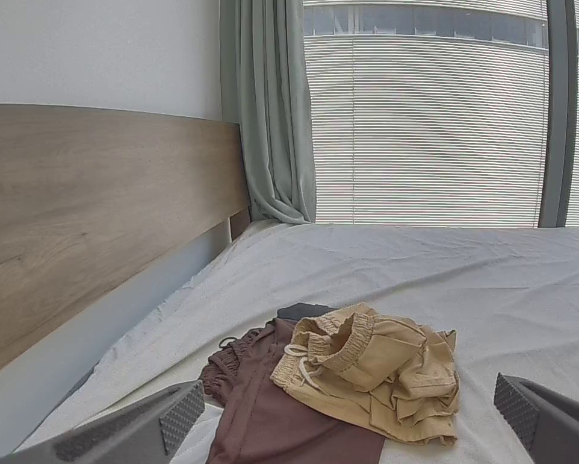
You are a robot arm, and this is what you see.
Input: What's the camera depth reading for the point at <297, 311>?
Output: about 63.4 cm
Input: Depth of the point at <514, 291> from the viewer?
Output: about 69.9 cm
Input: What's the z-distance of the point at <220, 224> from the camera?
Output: about 129.3 cm
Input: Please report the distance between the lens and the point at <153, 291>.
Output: about 83.2 cm
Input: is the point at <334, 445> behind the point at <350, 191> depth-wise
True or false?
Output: false
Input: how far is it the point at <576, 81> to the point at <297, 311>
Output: about 170.4 cm
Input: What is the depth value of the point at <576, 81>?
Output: about 103.9 cm
